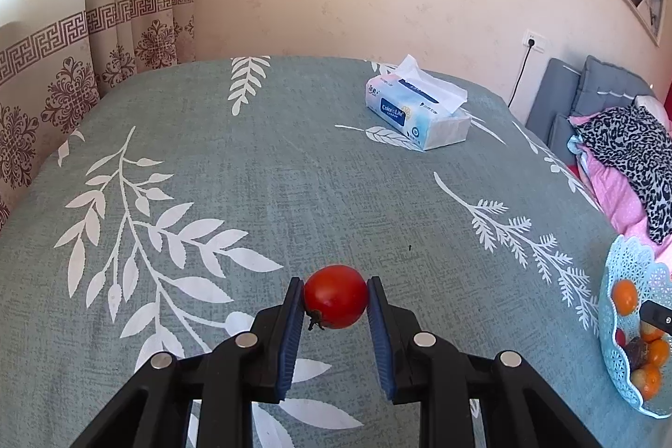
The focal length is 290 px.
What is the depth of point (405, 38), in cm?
97.6
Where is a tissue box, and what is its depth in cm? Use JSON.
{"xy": [409, 107], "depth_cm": 32.0}
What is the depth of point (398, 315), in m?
0.094
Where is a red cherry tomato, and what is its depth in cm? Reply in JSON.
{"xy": [336, 296], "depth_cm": 10.9}
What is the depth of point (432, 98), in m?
0.328
